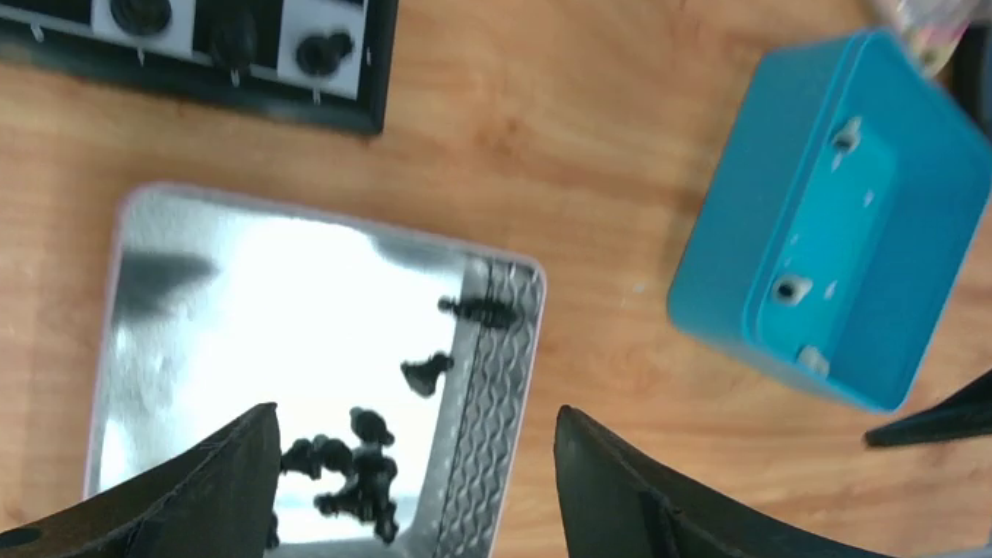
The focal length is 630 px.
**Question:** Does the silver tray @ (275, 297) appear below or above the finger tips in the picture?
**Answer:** above

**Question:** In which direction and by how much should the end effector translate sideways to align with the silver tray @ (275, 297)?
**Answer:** 6 centimeters left

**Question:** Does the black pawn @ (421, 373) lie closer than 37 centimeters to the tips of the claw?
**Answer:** yes

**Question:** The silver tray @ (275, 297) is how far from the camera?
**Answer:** 27 centimeters

